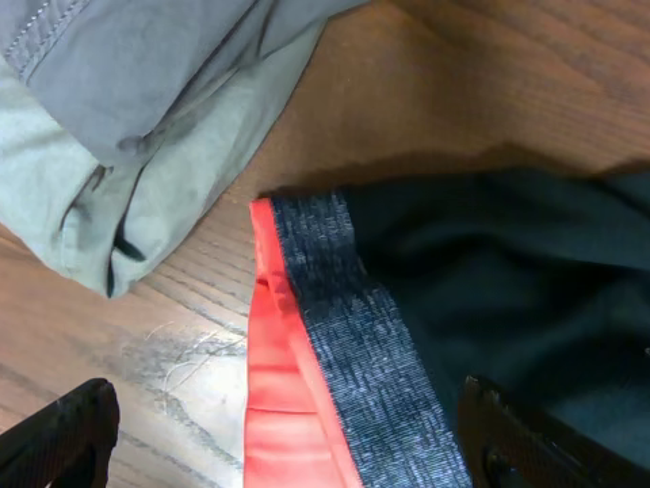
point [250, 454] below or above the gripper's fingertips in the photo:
Below.
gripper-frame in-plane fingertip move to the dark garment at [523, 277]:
Right: 116 millimeters, then down: 36 millimeters.
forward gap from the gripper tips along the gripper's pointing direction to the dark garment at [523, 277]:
114 millimeters.
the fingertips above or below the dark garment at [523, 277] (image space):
Below.
